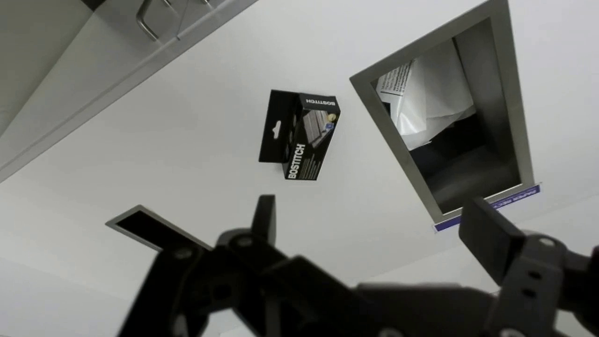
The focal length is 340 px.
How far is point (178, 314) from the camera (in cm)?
8.4
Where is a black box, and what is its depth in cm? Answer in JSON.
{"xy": [302, 113], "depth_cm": 35.3}
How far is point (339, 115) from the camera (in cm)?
36.3
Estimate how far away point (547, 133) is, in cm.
46.5
